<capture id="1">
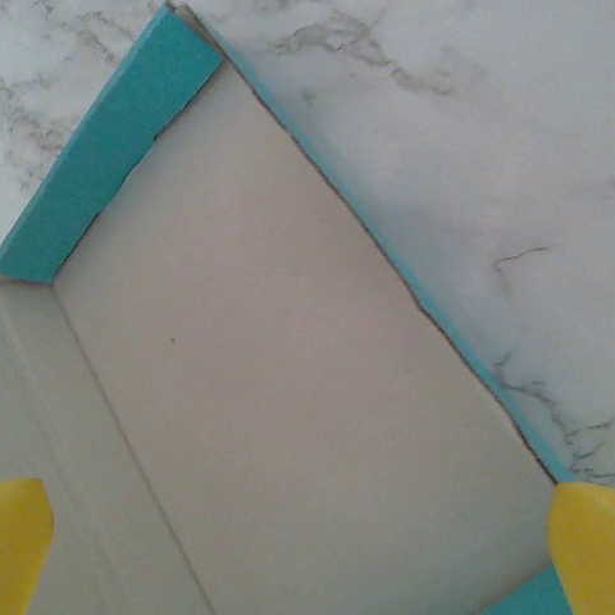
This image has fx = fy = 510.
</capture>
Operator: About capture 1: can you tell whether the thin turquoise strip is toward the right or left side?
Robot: left
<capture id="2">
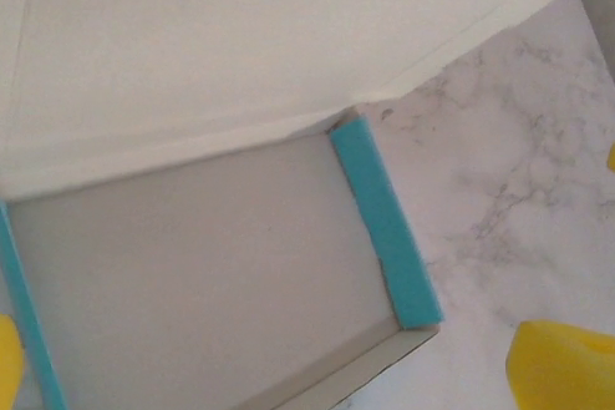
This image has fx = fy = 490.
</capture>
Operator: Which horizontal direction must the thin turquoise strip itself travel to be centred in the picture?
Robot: left
